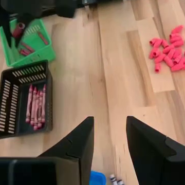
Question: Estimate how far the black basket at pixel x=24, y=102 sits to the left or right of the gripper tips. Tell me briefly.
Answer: I'd say 17.5 centimetres to the left.

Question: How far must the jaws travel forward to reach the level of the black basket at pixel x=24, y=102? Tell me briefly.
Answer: 25.7 centimetres or so.

